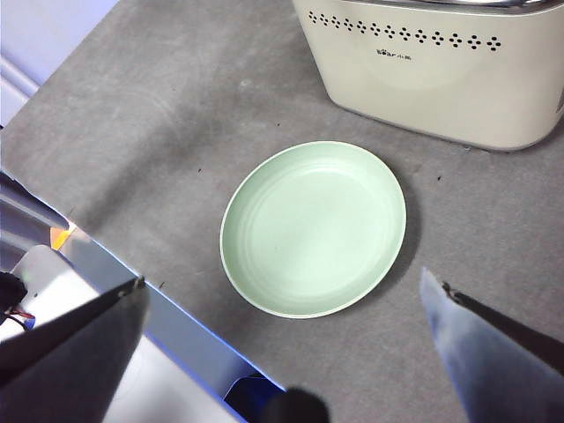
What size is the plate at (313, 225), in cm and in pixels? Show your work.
Real size ≈ 19.6 cm
Opposite edges: (220, 230), (404, 230)
Size in pixels = 404 - 220 = 184 px
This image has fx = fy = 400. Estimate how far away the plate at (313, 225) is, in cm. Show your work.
Depth = focal length · real size / size in pixels = 400 · 19.6 / 184 = 42.6 cm
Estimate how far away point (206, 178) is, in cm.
52.0
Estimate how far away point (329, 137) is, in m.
0.479
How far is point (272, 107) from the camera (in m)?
0.536
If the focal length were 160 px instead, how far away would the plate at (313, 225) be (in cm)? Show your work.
Depth = focal length · real size / size in pixels = 160 · 19.6 / 184 = 17.0 cm
